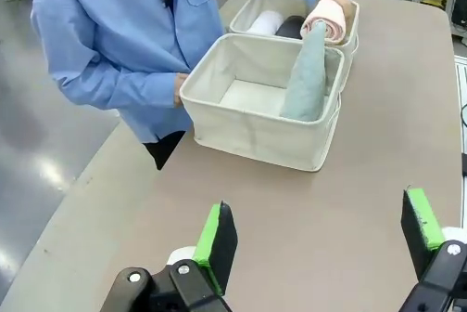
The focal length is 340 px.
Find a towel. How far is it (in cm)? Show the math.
Location: (307, 85)
Endpoints: (293, 67), (326, 75)
Apparent span = √((326 - 293)² + (75 - 67)²) = 34 px
True span ≈ 6.6 cm
Depth = focal length × true span / apparent span = 340 × 6.6 / 34 = 66.0 cm
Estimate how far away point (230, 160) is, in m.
0.668
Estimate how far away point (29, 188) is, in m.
1.615
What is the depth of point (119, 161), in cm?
176.3
